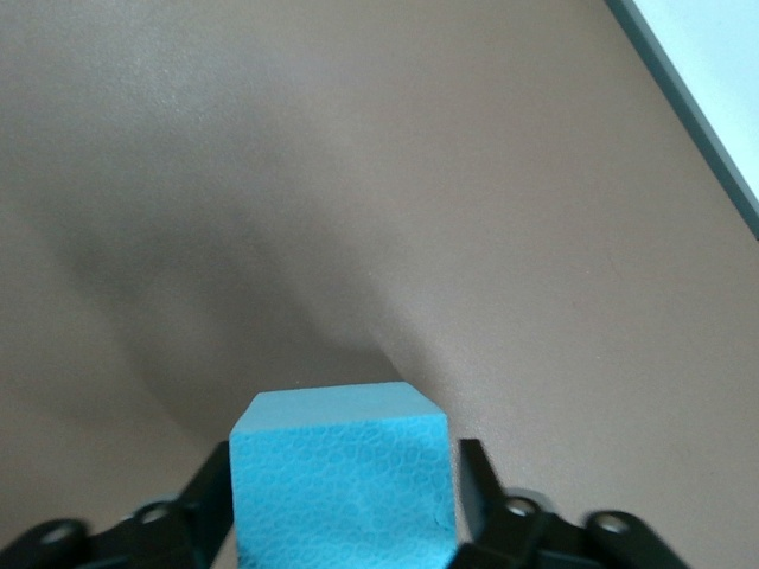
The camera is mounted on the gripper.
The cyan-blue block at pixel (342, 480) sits 4 cm from the gripper's fingertips.
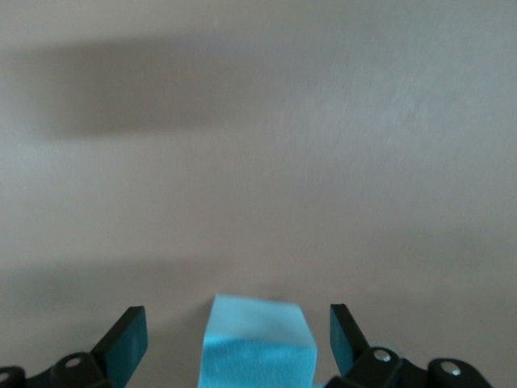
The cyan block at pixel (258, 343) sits 2 cm from the gripper's fingertips.
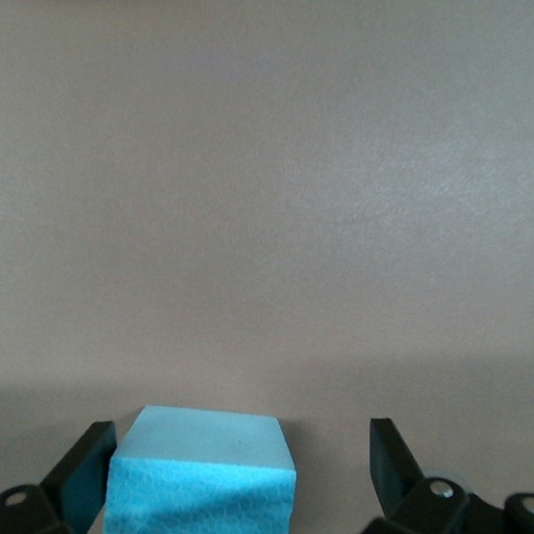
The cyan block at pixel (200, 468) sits 3 cm from the gripper's fingertips.
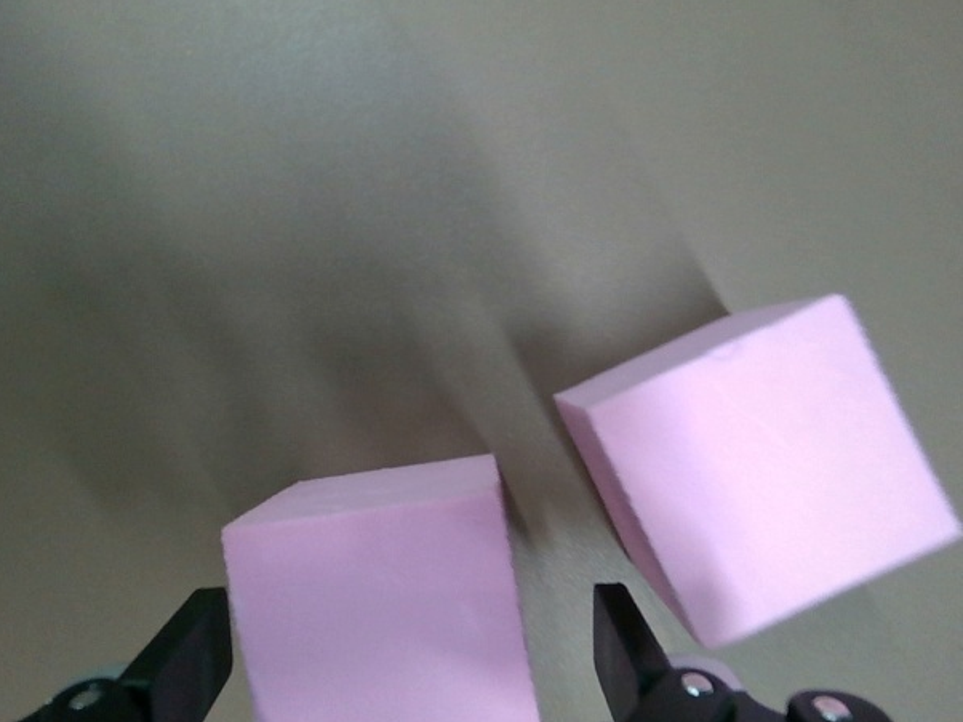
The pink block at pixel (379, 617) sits 3 cm from the gripper's fingertips.
